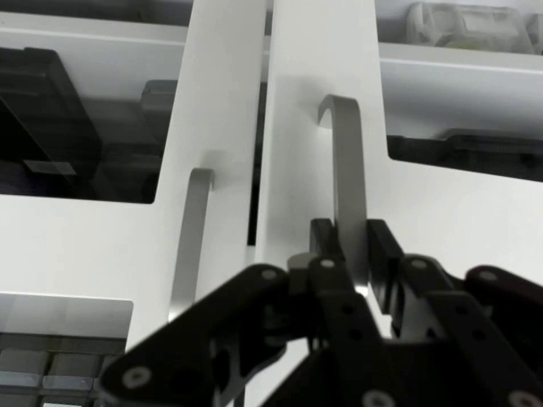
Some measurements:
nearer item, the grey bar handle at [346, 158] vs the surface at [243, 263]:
the grey bar handle at [346, 158]
